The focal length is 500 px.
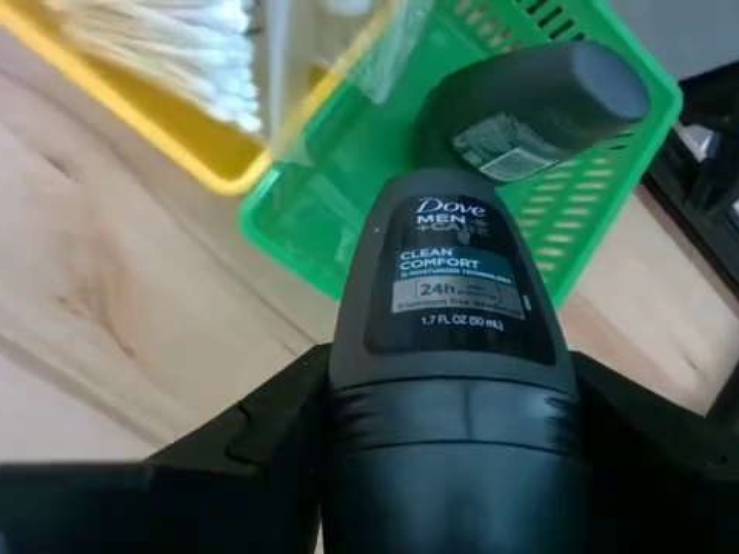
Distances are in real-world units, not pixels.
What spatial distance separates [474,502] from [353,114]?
182mm

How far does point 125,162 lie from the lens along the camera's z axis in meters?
0.196

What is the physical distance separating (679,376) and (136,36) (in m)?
0.303

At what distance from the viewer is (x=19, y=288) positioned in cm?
18.8

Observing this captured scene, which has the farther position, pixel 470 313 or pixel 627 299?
pixel 627 299

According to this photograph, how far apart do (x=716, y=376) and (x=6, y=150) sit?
0.363 m

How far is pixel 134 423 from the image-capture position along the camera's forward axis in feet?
0.658

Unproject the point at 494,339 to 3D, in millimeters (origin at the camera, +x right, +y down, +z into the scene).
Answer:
(20, 10, 81)

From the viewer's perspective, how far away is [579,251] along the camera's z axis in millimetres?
191

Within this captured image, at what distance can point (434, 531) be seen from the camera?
0.066 meters

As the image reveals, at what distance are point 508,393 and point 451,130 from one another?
118 millimetres

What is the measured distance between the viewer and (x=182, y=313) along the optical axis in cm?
20.4

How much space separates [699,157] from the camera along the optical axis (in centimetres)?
24.9

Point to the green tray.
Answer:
(550, 171)

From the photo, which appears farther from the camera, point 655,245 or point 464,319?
point 655,245

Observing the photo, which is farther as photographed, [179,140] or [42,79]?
[42,79]

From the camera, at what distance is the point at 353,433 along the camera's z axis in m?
0.076

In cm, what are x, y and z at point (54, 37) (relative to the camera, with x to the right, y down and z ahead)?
(-8.4, -6.4, 13.8)

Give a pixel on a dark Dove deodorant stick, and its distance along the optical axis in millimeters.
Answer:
[445, 330], 81 millimeters
